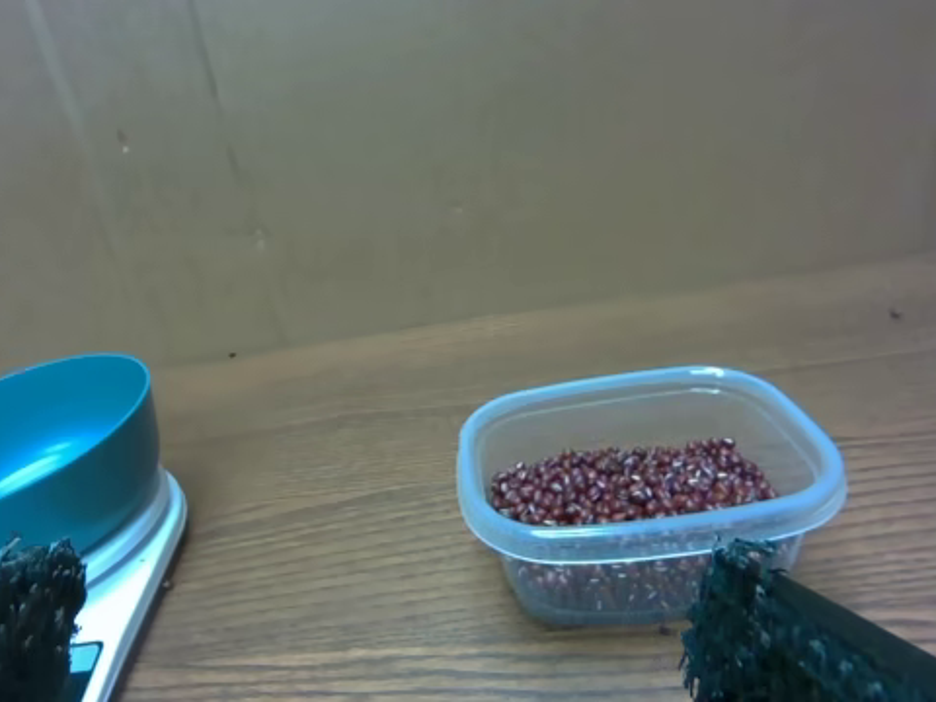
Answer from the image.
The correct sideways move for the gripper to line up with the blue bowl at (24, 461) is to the left.
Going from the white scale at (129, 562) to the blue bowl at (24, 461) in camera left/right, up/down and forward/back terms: 0.10 metres left, 0.04 metres up and 0.07 metres forward.
